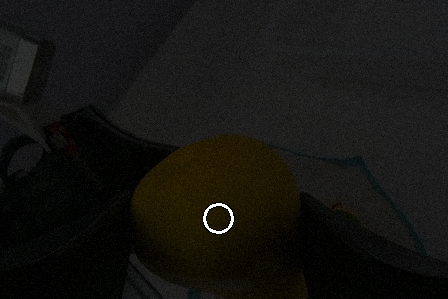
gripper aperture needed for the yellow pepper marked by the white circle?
6.5 centimetres

